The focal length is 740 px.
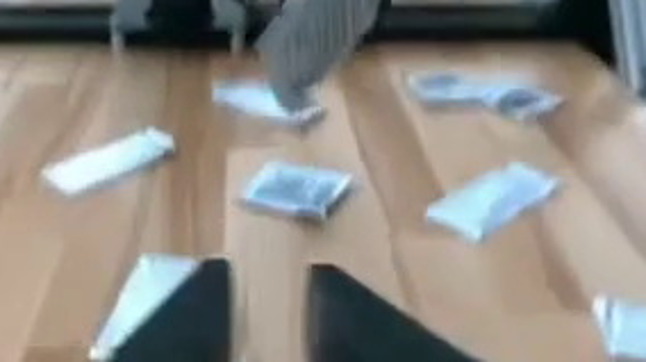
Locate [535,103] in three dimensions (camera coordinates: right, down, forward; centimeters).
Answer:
(15.8, -5.9, 58.6)

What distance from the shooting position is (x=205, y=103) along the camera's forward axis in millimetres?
556

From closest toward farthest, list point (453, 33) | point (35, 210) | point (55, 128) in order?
point (35, 210)
point (55, 128)
point (453, 33)

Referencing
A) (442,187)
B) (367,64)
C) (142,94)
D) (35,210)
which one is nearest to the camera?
(35,210)

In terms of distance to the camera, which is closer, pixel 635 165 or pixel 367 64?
pixel 635 165

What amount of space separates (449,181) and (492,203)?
1.27 inches

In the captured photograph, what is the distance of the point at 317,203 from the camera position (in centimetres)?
44.1

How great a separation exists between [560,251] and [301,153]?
0.171 metres

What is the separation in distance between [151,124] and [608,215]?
0.990ft

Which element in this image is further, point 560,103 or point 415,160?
point 560,103

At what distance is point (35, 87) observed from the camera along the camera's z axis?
0.566m

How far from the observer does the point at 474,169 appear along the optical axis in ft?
1.603

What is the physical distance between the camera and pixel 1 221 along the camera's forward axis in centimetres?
40.5

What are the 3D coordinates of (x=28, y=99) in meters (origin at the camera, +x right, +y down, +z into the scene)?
(-0.230, -0.064, 0.548)

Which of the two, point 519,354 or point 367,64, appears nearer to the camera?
point 519,354

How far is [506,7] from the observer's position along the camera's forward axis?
738 millimetres

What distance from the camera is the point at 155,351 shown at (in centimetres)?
7.4

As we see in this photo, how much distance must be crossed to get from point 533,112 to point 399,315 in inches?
19.88

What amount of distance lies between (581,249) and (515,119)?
162 mm

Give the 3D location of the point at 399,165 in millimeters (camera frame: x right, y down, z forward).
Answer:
(47, -10, 489)

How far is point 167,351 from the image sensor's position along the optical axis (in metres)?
0.074

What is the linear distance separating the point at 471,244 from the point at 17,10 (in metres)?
0.508

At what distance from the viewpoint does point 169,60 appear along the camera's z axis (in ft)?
2.075
